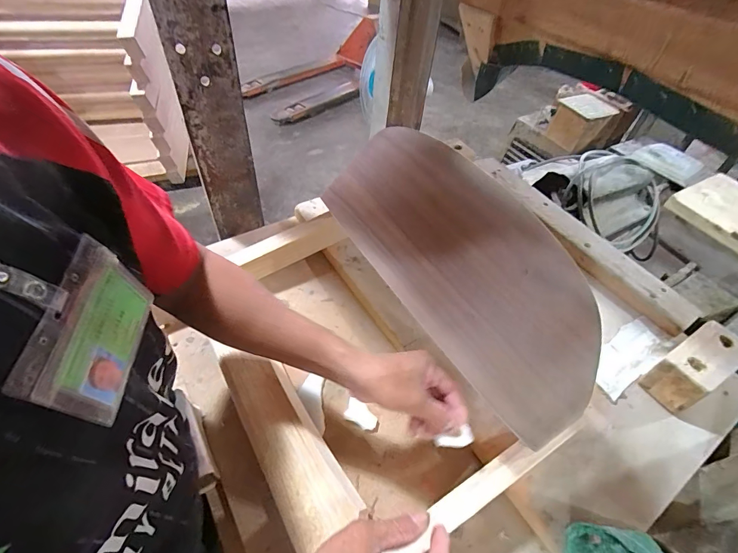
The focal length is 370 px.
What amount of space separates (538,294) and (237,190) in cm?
59.0

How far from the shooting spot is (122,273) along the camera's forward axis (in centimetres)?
26.6

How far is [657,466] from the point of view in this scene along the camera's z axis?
49.8 cm

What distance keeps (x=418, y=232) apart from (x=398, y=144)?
0.143m

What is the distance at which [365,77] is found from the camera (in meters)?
1.537

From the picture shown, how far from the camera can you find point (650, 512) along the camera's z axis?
45.9 cm

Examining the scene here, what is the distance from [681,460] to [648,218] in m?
0.897

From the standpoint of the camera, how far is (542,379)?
365 mm

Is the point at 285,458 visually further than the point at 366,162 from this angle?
No

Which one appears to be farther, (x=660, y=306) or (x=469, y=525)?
(x=660, y=306)

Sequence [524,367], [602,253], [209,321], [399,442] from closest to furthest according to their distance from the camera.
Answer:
[524,367] → [209,321] → [399,442] → [602,253]

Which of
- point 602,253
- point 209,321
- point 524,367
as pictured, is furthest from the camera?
point 602,253

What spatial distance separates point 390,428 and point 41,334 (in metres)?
0.437

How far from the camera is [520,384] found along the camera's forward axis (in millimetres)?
370

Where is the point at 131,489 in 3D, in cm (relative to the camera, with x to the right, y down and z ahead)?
(-17.9, 16.1, 28.4)

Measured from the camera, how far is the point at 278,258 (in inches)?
26.74

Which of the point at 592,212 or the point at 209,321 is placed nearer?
the point at 209,321

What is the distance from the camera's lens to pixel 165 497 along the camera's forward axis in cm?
34.2

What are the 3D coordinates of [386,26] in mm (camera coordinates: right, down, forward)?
(32, -469, 700)

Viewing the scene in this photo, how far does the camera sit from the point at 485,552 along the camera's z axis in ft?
1.480

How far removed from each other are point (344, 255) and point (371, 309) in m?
0.134

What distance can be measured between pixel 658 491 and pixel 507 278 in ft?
1.227

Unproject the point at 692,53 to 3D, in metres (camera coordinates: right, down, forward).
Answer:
(0.330, -0.228, 0.378)
